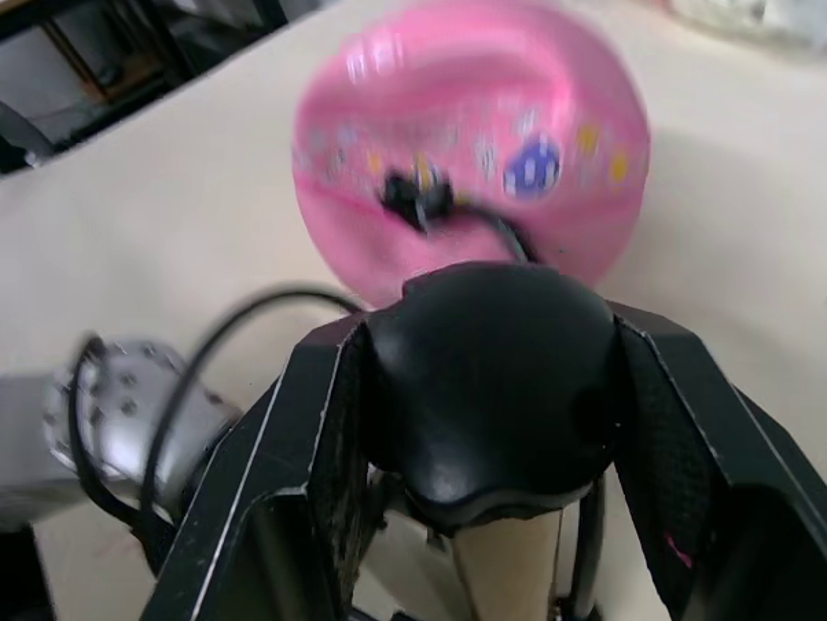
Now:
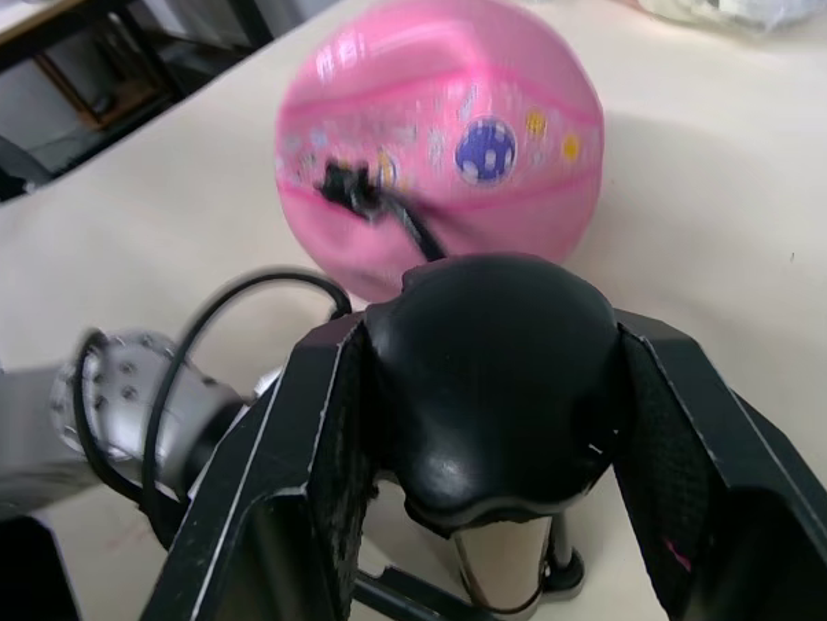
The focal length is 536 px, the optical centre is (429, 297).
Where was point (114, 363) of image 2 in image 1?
[114, 373]
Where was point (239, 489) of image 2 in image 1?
on the gripper
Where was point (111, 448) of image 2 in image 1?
[105, 466]
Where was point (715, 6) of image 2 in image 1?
[758, 18]
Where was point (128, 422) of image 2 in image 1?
[126, 439]
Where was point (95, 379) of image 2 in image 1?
[92, 390]
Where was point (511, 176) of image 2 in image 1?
[555, 192]
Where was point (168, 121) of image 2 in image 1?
[177, 102]
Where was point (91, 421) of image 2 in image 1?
[85, 434]
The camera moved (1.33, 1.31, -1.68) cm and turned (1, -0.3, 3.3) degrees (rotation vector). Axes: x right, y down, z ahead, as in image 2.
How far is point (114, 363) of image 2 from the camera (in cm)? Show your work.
Same point in image 1: (114, 373)
Lens distortion: small
With the camera's turn undone = (114, 373) rotated by (-1, 0.3, -3.3) degrees = (122, 400)
Shift in y = 400 - 363 = 37 px
Pixels from centre = 400 - 297 = 103 px
Depth = (focal length * move down - pixels from centre * move ahead) / shift = (536 * 1.31 - 103 * (-1.68)) / 37 = (702.16 - (-173.04)) / 37 = 875.2 / 37 = 23.7 cm
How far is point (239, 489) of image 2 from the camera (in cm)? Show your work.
Same point in image 1: it moves with the camera, so can't triangulate
Estimated depth ≈ 5.7 cm
